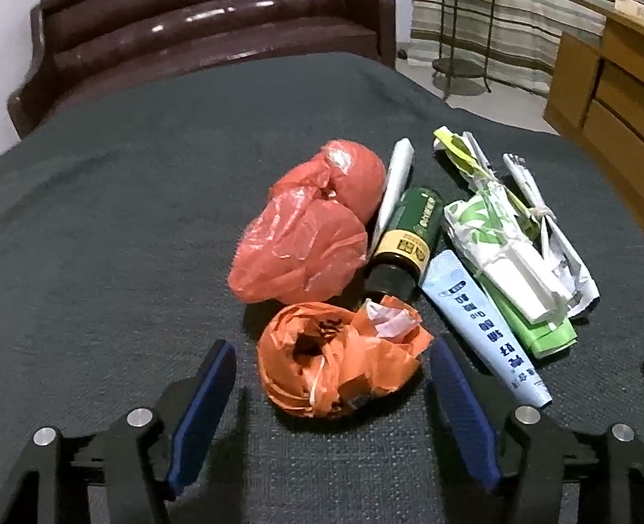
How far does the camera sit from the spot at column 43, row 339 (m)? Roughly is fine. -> 0.15 m
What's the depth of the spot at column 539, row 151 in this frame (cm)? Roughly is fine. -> 23 cm
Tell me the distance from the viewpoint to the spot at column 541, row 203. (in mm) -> 170 mm
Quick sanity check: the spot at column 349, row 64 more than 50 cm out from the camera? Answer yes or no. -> No
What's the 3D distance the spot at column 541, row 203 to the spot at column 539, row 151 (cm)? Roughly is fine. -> 9 cm
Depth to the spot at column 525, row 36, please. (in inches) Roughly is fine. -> 55 in
